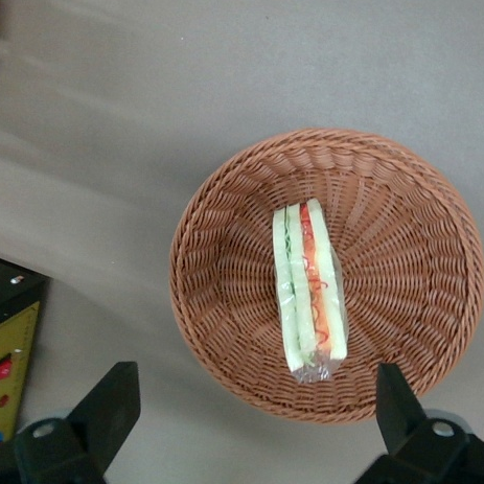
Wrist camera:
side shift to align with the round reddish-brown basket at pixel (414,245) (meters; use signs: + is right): 0.14
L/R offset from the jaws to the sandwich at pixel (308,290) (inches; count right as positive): 1
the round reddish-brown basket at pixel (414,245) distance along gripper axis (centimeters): 24
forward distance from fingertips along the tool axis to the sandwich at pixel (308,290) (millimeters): 171
